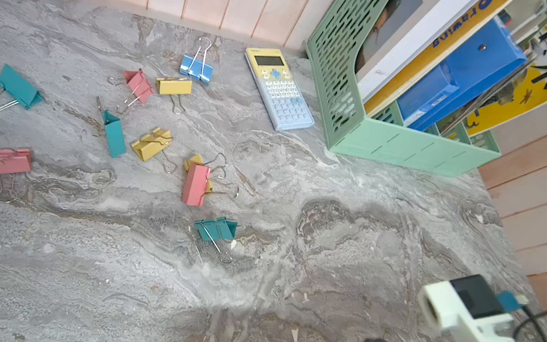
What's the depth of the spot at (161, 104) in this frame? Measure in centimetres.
About 41.8cm.
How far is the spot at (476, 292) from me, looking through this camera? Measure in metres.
About 0.253m.
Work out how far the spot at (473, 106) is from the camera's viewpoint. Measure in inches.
About 22.0in.
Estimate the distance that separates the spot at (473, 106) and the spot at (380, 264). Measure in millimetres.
About 297mm.
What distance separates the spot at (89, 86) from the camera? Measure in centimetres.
About 37.5cm.
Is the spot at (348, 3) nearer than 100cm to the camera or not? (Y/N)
Y.
